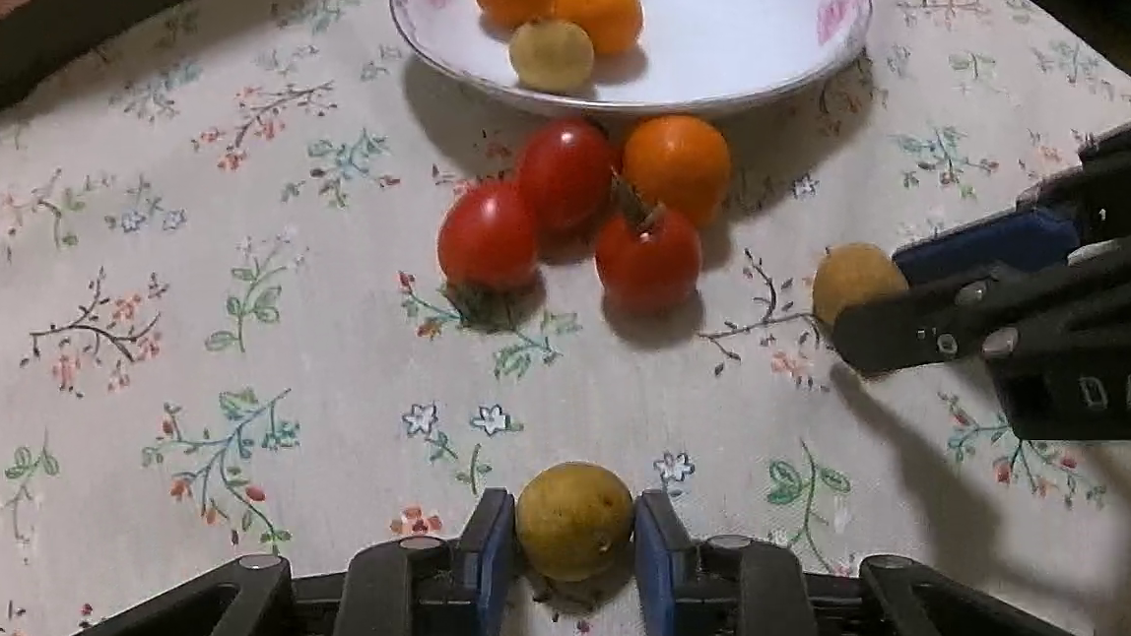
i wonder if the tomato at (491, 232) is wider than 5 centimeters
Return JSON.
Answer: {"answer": false}
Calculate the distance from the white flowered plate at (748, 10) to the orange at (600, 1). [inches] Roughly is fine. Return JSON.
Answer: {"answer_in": 3}
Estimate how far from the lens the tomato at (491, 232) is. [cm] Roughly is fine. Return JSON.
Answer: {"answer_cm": 19}
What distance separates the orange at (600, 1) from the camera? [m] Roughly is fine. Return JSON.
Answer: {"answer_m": 0.24}
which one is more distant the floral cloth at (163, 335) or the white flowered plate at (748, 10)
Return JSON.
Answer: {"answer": "white flowered plate"}
